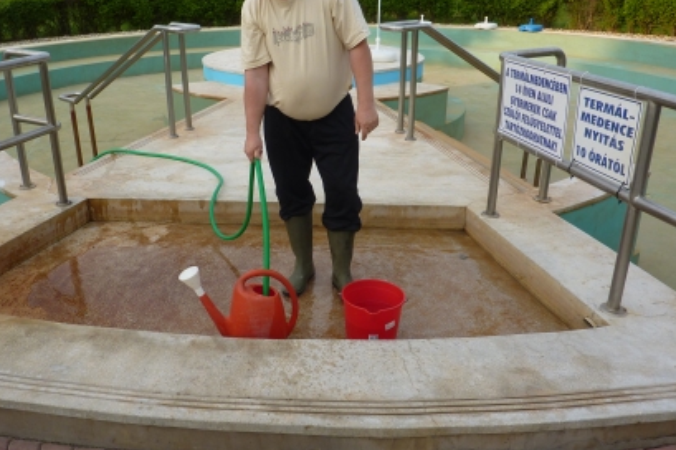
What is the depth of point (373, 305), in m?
2.469
